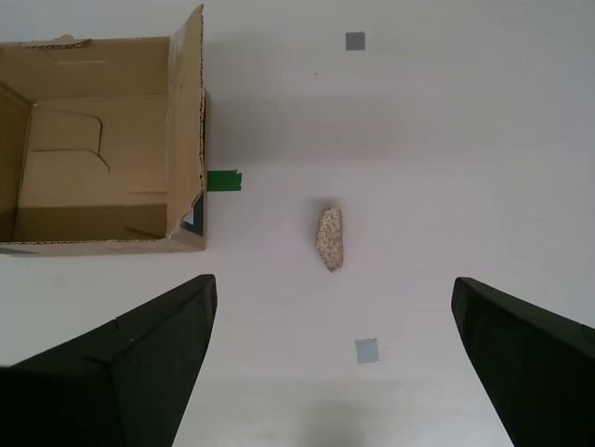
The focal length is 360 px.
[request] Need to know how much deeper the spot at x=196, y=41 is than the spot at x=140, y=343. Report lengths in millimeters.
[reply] 215
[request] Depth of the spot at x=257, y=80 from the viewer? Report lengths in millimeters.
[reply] 464
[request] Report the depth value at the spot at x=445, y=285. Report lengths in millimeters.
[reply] 405
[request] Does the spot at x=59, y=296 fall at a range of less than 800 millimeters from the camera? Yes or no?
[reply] Yes
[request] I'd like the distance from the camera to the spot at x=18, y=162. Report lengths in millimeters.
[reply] 432
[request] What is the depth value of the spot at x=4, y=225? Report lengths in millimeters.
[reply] 409
